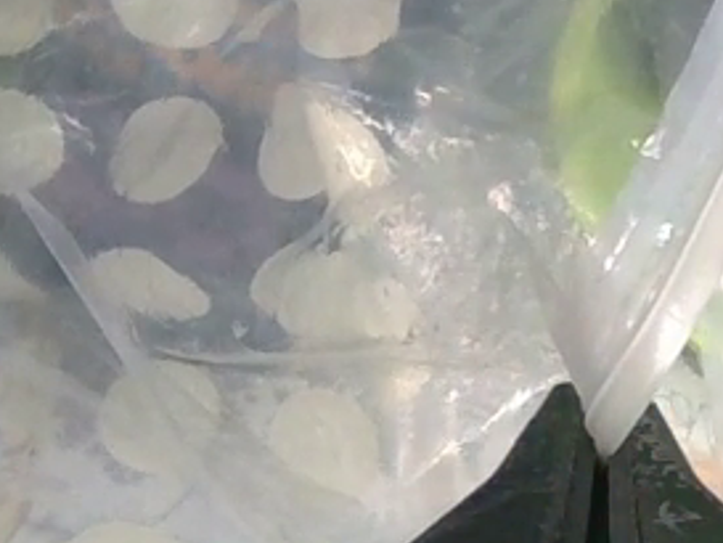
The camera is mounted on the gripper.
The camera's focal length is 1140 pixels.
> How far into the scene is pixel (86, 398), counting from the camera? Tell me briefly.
From where the picture was taken, pixel (86, 398) is about 320 millimetres away.
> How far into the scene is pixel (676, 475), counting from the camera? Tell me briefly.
From where the picture was taken, pixel (676, 475) is about 105 millimetres away.
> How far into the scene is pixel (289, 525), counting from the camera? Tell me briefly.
From where the picture was taken, pixel (289, 525) is about 323 millimetres away.
